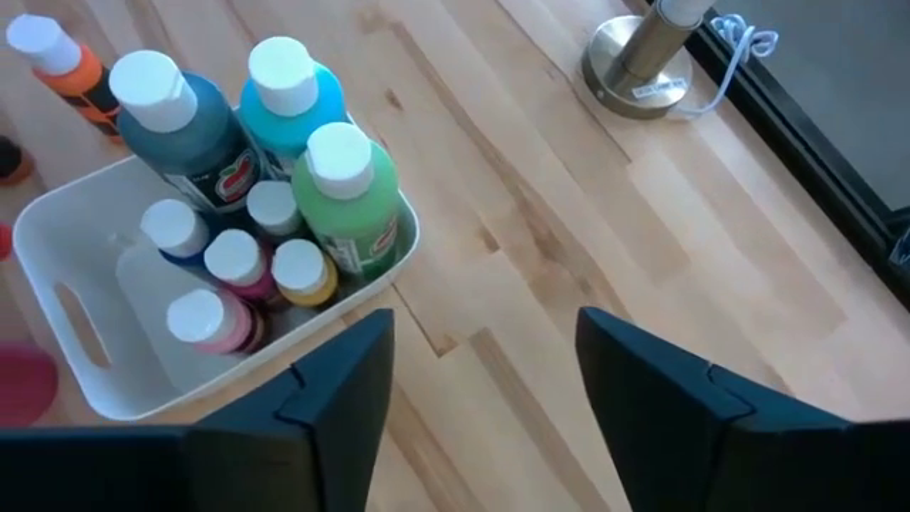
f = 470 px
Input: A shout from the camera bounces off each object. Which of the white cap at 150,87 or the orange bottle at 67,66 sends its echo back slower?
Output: The orange bottle
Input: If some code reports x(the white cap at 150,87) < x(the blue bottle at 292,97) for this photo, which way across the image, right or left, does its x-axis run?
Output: Right
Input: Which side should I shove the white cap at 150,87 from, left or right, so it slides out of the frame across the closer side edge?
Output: Right
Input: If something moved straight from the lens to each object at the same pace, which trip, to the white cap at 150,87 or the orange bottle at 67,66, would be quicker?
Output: The white cap
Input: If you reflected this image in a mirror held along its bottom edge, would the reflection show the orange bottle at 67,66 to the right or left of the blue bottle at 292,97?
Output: Left
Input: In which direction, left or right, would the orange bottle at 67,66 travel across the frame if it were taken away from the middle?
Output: Left
